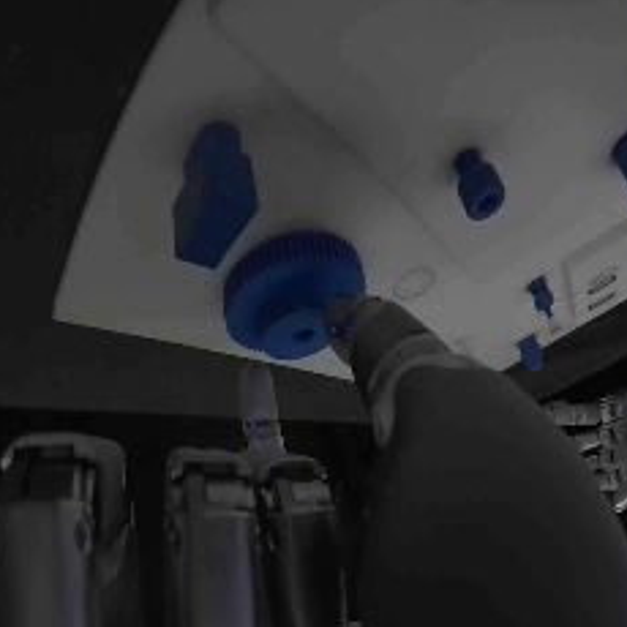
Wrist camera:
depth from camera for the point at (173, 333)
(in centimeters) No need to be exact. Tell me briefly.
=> 16 centimetres.
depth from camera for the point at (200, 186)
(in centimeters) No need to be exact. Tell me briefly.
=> 9 centimetres.
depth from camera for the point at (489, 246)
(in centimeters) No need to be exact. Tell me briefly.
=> 15 centimetres.
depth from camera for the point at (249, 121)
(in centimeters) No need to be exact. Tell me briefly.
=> 10 centimetres.
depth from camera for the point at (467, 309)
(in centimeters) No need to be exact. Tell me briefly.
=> 22 centimetres.
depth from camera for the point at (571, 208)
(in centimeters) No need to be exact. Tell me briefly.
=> 13 centimetres.
